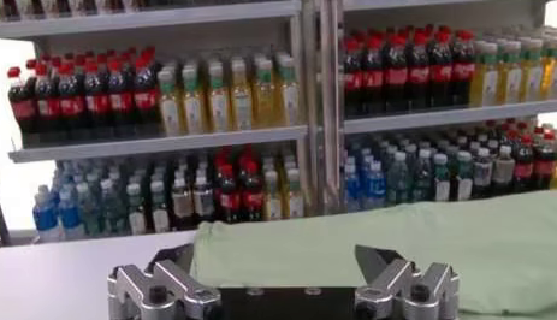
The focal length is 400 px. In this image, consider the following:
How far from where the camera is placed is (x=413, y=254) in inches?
17.04

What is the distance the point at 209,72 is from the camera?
45.29 inches

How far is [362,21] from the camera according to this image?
4.795 feet

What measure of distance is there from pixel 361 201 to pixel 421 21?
2.389ft

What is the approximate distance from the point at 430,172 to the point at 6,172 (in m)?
1.748

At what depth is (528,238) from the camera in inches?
17.83

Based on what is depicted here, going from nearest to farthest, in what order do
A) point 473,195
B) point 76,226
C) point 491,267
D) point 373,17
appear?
1. point 491,267
2. point 76,226
3. point 473,195
4. point 373,17

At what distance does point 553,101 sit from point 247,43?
1.011 metres

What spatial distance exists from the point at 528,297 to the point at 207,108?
976 millimetres

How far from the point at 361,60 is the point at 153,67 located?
0.628 metres

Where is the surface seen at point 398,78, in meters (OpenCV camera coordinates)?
(0.360, -0.245, 1.217)

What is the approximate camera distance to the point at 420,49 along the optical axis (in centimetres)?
121.7

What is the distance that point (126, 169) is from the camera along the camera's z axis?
134.5 centimetres

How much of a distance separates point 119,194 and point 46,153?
0.241m

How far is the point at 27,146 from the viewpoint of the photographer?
1127 mm

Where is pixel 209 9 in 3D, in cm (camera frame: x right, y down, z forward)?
(-18.9, -41.3, 107.1)

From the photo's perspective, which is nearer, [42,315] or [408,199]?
[42,315]

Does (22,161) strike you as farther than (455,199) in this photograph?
No

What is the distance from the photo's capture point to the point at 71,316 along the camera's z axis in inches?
14.06

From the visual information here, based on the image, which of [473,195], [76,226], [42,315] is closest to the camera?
[42,315]

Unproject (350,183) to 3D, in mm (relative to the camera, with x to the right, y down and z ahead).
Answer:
(228, 75, 1291)

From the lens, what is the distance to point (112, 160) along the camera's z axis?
136.7 cm

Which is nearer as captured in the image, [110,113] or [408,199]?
[110,113]
